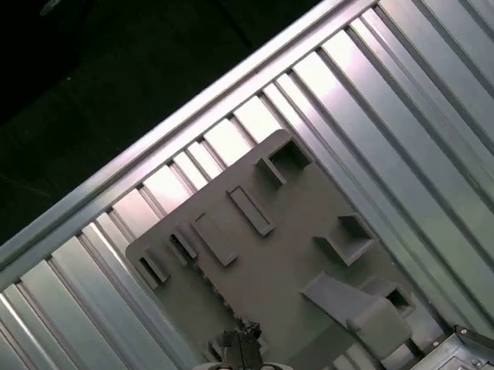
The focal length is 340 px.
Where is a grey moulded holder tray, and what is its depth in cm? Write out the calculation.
Position in the image: (233, 255)
Endpoints: (203, 188), (335, 357)
Size in pixels = √((335 − 203)² + (357 − 188)²) = 214 px
Actual size ≈ 21.7 cm
Distance from the camera = focal length × actual size / size in pixels = 340 × 21.7 / 214 = 34.5 cm
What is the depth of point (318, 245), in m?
0.345
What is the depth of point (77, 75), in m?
1.178
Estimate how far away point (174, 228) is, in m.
0.326
